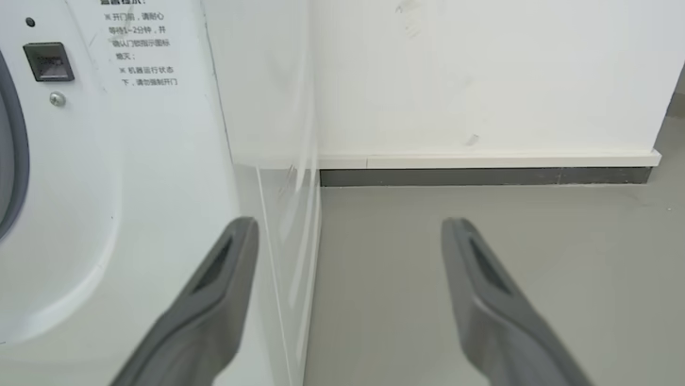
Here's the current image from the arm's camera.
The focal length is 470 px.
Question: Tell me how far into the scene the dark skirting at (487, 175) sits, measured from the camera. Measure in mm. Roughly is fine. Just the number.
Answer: 971

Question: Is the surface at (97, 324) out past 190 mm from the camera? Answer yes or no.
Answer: Yes

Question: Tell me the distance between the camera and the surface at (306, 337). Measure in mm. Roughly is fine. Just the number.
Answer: 655

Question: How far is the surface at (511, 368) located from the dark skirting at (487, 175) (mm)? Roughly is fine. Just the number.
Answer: 938

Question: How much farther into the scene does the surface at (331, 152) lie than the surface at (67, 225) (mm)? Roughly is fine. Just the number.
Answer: 632

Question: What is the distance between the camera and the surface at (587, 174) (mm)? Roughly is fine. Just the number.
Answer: 956

